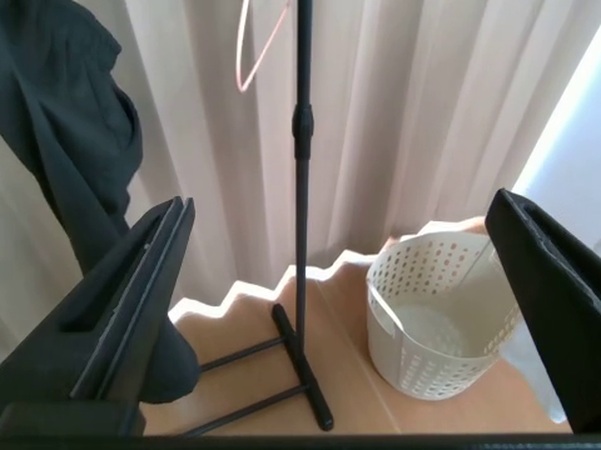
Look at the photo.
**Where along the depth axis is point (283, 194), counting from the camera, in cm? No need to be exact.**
114cm, roughly.

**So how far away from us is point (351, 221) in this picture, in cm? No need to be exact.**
The camera is 134cm from point (351, 221).

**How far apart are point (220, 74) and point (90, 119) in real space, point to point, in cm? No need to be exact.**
About 50cm, straight-line.

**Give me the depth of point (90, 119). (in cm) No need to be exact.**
Roughly 41cm.

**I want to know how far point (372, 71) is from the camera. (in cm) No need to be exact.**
97cm or so.

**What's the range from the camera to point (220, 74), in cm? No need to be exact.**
Around 86cm.

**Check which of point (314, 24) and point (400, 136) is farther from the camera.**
That would be point (400, 136).

